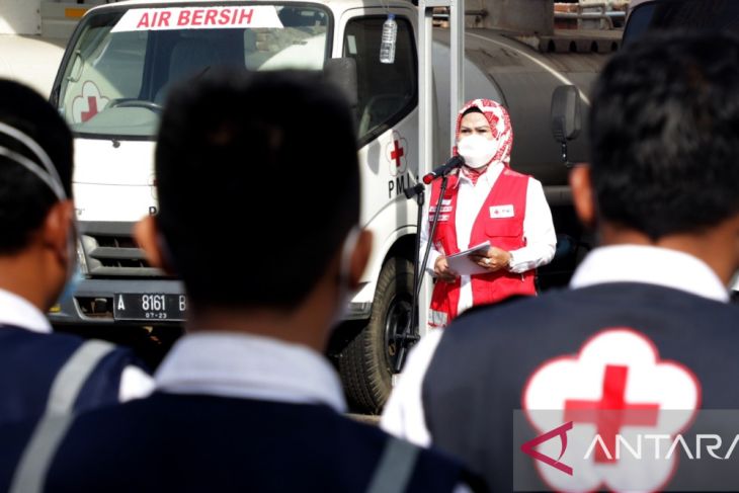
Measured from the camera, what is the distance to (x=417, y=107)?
16124 millimetres

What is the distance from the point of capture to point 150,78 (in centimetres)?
1591

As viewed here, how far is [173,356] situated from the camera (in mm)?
2929

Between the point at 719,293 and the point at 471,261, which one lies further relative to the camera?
the point at 471,261

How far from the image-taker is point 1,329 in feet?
12.5

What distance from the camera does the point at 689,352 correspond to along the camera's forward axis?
11.3 ft

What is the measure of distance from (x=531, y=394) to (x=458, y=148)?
9032 mm

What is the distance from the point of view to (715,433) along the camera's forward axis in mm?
3556

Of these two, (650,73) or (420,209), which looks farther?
(420,209)

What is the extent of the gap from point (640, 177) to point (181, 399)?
880mm

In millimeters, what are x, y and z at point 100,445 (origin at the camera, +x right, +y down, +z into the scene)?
(-296, 220, 2829)

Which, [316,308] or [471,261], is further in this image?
[471,261]

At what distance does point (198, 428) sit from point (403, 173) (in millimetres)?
12900

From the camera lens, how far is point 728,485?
350 centimetres

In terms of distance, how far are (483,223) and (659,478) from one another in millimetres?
8142

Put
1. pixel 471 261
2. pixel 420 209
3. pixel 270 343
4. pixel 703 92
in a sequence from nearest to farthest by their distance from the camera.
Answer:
pixel 270 343, pixel 703 92, pixel 471 261, pixel 420 209

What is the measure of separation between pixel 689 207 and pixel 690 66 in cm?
19

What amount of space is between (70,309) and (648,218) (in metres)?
11.6

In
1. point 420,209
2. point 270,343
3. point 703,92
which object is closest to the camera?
point 270,343

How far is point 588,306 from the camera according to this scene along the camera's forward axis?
351cm

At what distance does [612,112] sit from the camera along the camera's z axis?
351 cm

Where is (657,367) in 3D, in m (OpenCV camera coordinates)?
(0.39, 0.16, 3.47)

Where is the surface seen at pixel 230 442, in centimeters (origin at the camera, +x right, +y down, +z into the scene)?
(-15, 21, 275)
